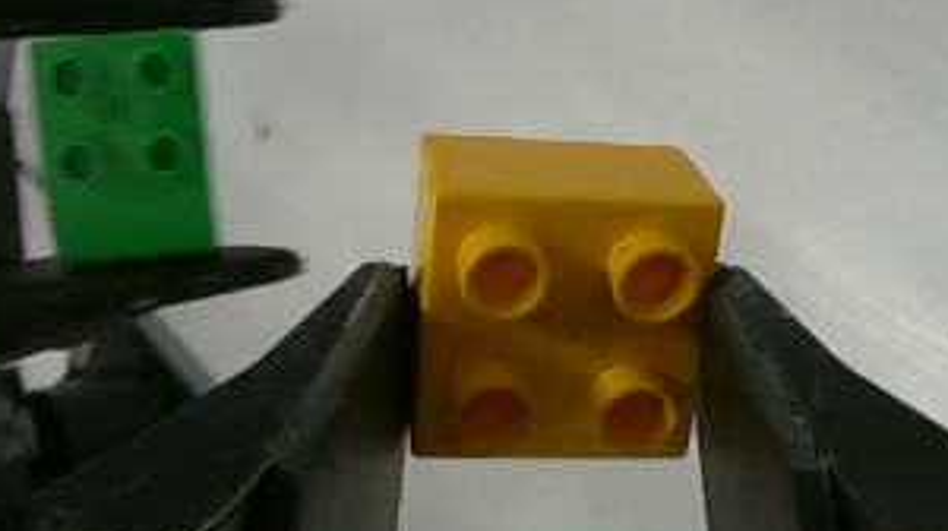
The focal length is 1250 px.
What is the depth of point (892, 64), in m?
0.345
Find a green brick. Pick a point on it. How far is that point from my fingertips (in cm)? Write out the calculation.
Where the fingertips would meet: pixel (551, 289), depth ≈ 14.9 cm
Green brick: pixel (115, 96), depth ≈ 24.0 cm
Forward = object depth - fingertip depth = 24.0 - 14.9 = 9.1 cm
Right of the fingertips ≈ -8.4 cm
Down from the fingertips ≈ -2.4 cm
Distance = √(forward² + right² + down²) = √(9.1² + (-8.4)² + (-2.4)²) = 12.6 cm
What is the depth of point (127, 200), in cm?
24.4
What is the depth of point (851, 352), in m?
0.358
